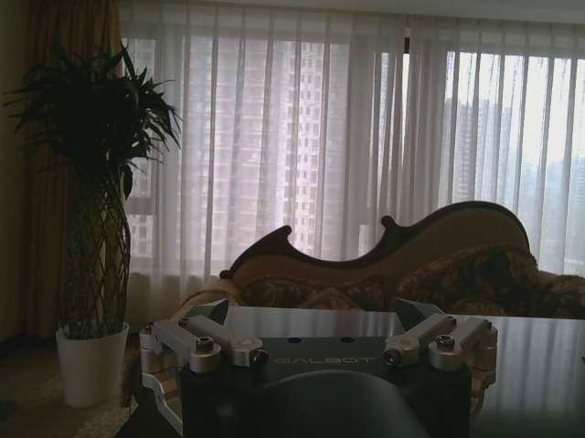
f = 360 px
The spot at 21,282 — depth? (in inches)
It's about 91.5 inches away.
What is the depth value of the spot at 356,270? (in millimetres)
I'd estimate 1899 millimetres.
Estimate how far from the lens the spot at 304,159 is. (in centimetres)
249.7 centimetres or so.
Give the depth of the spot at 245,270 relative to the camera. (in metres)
That's 1.881 metres.
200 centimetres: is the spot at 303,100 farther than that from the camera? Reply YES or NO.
YES
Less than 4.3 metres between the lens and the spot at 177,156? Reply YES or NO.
YES
